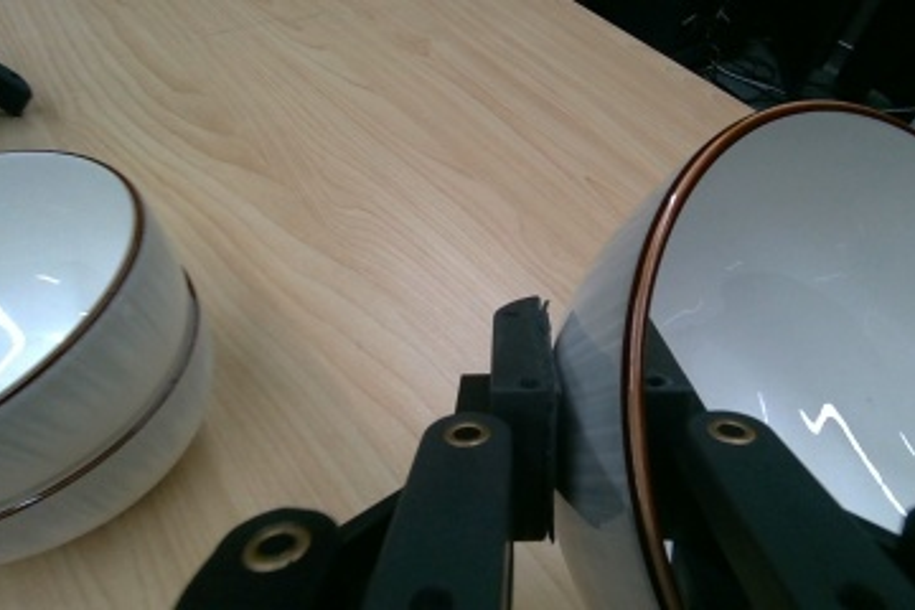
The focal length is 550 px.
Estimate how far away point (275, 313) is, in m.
0.260
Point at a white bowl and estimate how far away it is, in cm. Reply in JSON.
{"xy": [95, 329], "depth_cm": 13.4}
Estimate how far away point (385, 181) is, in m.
0.326
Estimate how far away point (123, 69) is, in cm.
35.9
